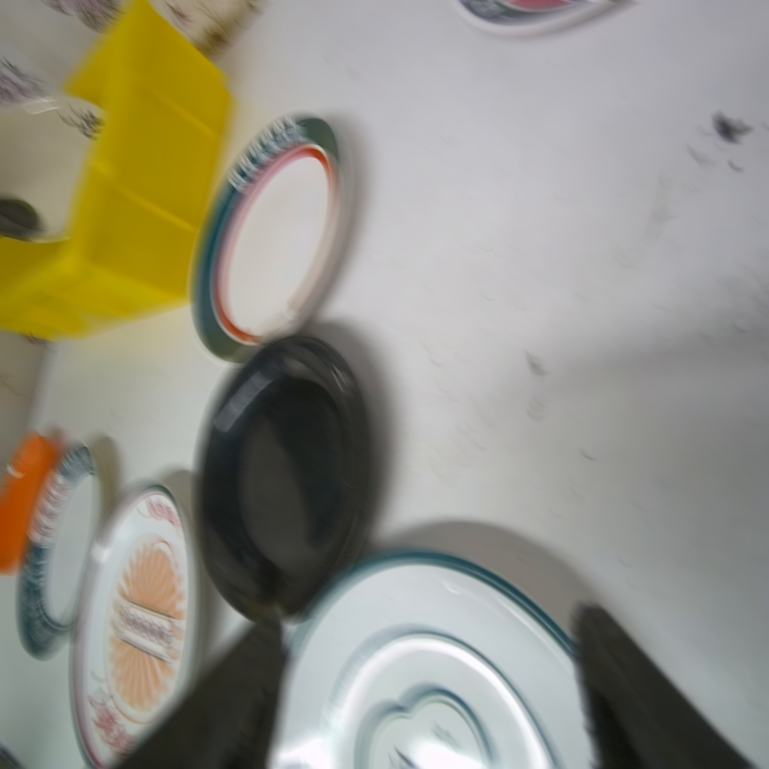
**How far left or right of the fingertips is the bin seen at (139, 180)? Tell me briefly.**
23.6 cm left, approximately.

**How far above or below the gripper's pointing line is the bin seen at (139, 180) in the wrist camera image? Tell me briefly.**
You need 6.6 cm up.

